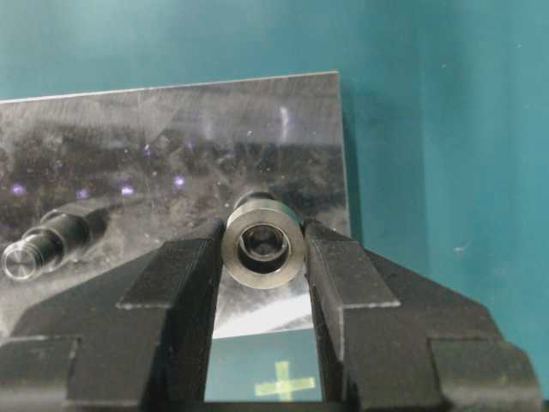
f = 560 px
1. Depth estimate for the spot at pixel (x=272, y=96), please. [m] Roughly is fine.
roughly 0.21 m
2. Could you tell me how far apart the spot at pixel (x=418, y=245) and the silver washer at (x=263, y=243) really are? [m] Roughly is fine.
roughly 0.11 m
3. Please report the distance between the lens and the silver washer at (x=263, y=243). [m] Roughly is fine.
roughly 0.16 m
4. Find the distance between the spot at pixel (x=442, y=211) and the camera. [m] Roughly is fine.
roughly 0.24 m
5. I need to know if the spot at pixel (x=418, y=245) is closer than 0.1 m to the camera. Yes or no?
no
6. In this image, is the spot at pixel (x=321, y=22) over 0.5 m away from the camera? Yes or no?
no
